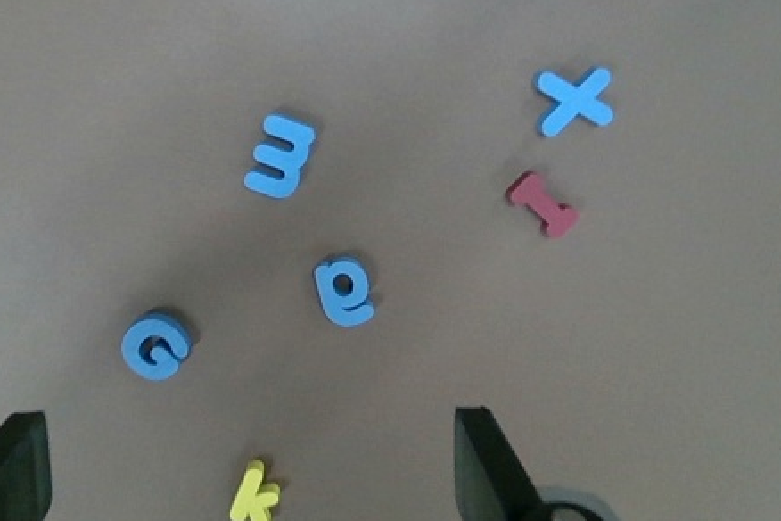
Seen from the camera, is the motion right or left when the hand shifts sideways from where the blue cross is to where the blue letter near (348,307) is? Left.
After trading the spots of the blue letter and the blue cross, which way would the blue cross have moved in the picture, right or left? Left.
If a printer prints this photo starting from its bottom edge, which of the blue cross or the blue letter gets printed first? The blue letter.
